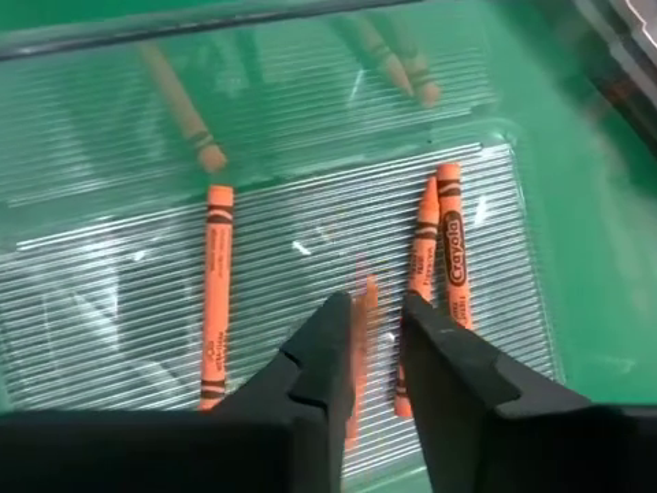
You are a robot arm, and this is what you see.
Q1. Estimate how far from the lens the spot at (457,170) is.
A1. Close to 17.7 centimetres.

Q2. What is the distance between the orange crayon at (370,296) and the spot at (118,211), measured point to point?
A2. About 9.7 centimetres apart.

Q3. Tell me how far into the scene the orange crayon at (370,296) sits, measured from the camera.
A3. It's 17.2 centimetres away.

